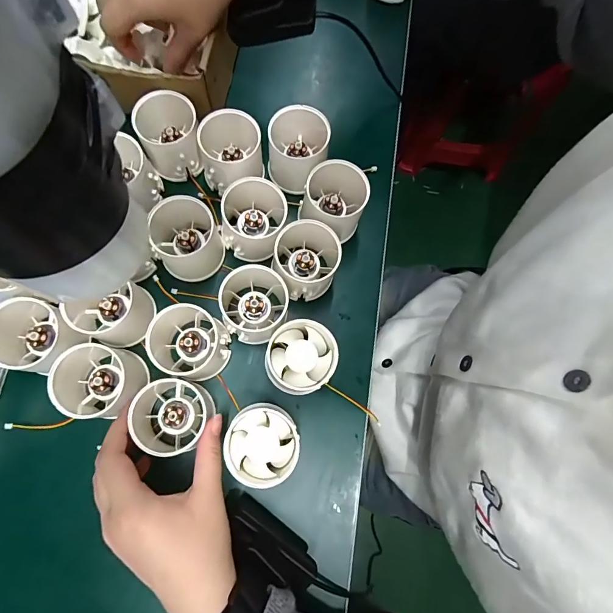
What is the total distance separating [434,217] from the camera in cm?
136.8

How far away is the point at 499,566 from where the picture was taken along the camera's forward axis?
0.227m

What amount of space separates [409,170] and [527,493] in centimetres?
117.3

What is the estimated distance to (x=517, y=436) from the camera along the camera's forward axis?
222mm

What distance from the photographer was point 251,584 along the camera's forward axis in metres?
0.230

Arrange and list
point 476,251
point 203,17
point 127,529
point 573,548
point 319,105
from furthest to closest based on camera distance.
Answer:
point 476,251 → point 319,105 → point 203,17 → point 127,529 → point 573,548

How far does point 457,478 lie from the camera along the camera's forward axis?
0.868 ft

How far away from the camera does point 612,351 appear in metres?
0.197

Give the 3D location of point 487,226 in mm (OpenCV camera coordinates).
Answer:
(634, -278, 1355)

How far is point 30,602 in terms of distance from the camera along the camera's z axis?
0.861ft

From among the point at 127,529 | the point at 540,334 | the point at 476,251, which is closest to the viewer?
the point at 127,529

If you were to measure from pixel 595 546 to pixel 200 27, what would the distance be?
0.410 m

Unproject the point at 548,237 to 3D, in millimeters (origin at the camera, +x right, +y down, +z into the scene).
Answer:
(157, -45, 254)

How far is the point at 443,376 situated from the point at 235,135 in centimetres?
28.3

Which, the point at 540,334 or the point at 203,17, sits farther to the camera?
the point at 203,17

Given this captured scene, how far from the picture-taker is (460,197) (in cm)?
130.2

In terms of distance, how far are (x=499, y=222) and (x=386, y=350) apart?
1102mm

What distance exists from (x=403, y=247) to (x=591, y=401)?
1.306 meters

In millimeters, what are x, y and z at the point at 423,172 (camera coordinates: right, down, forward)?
(374, -432, 1240)

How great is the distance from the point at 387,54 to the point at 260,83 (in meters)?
0.130

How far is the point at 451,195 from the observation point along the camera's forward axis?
50.98 inches

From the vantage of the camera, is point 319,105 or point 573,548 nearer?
point 573,548

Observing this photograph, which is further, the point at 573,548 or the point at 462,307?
the point at 462,307
